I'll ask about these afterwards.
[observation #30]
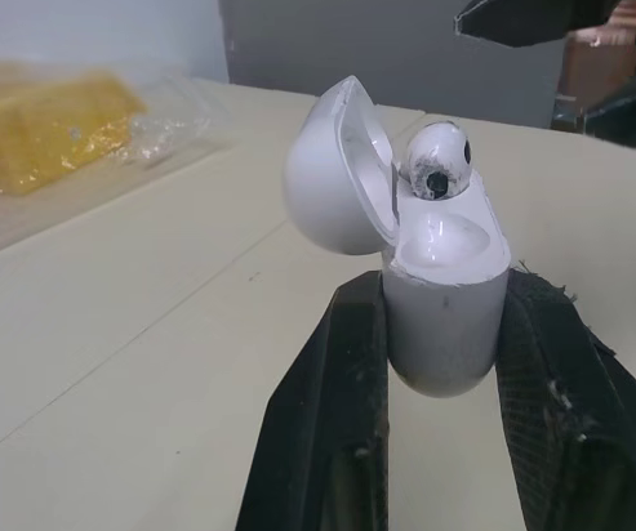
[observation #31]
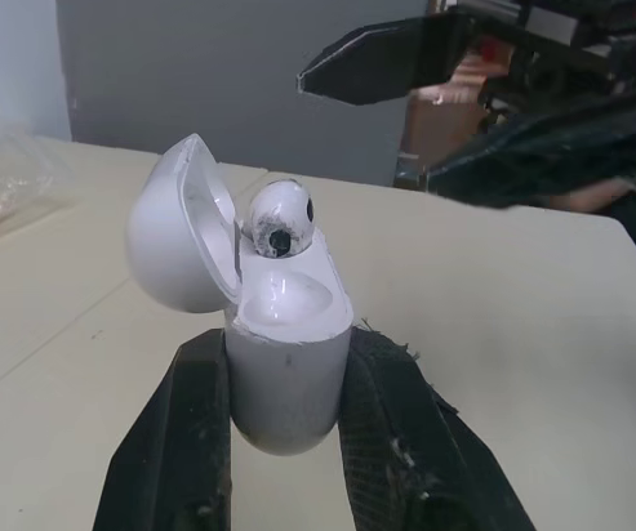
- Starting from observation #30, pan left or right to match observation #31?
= right
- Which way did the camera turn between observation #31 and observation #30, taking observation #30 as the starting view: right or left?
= right
